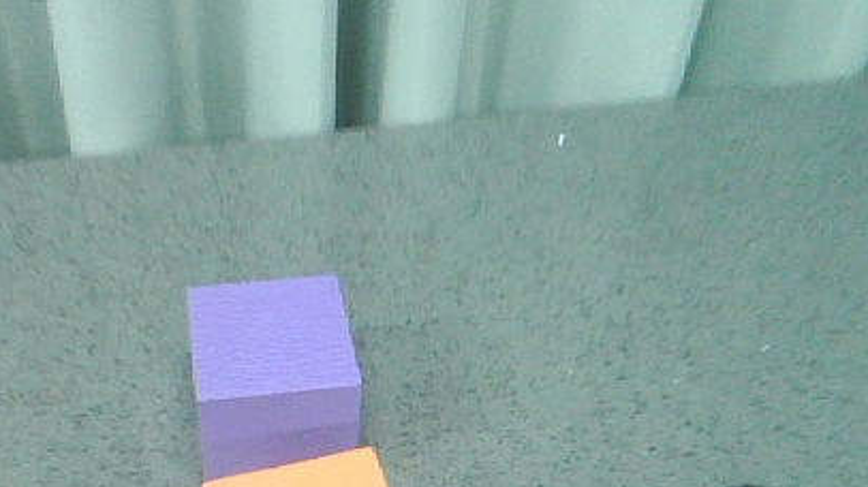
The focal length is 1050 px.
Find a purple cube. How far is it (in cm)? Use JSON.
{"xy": [279, 379], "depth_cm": 37.8}
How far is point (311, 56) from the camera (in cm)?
55.8
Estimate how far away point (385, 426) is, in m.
0.440
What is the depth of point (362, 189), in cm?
55.4
